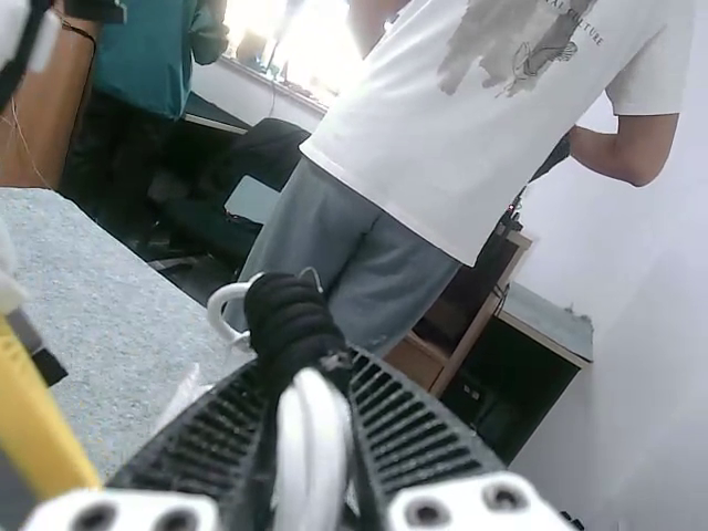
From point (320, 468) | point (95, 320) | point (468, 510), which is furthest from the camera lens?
point (95, 320)

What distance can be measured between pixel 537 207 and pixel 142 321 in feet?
4.977

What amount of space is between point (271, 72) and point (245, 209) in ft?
2.497

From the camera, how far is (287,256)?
840 mm

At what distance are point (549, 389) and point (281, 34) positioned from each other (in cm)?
170.4

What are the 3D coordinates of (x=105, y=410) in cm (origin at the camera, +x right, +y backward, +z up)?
(-20.1, -42.0, -12.5)

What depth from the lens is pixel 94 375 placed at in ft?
1.476

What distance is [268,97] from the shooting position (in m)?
2.130

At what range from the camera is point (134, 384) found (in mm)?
464

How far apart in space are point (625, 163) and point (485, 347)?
2.174 feet

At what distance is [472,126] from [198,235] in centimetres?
108.8

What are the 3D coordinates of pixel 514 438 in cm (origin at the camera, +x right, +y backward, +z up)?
(46.1, -138.6, -48.9)

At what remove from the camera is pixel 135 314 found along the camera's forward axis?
0.564 meters

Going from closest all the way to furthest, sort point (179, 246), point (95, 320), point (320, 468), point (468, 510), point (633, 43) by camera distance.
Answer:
point (468, 510) → point (320, 468) → point (95, 320) → point (633, 43) → point (179, 246)

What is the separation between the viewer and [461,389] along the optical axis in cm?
137.6

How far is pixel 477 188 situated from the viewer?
2.516ft

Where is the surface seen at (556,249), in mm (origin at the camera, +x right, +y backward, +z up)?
(718, -1723, 39)

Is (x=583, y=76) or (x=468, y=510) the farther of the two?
(x=583, y=76)

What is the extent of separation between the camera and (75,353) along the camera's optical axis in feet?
1.527

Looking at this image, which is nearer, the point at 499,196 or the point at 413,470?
the point at 413,470

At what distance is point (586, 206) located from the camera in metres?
1.685

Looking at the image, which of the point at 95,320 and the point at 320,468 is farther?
the point at 95,320

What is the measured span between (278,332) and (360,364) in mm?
20
